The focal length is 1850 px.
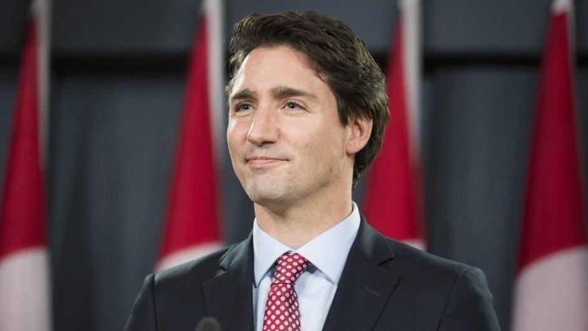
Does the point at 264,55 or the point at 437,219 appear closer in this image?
the point at 264,55

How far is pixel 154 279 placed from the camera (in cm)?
328

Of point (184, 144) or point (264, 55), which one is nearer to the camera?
point (264, 55)

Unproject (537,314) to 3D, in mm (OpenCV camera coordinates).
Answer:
(717, 439, 5452)

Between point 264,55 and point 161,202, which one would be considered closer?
point 264,55

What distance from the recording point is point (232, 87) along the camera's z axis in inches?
127

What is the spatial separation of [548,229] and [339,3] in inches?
44.0

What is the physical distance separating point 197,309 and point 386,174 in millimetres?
2533

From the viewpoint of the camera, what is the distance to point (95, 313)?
20.3ft

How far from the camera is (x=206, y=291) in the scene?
3127 mm

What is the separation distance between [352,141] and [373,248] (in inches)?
8.4

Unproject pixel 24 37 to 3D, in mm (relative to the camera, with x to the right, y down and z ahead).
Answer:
(-896, -426, 6146)

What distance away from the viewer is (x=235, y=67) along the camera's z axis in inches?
131

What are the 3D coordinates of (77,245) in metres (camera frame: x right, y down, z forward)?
(-0.73, 0.27, 6.23)

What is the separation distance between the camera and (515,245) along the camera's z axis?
6.02 metres

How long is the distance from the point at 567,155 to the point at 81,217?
170cm

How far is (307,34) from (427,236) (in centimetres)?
292

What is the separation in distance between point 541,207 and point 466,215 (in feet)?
1.80

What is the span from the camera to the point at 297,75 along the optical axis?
303 cm

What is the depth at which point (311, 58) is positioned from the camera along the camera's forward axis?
3080 millimetres

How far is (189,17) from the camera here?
245 inches
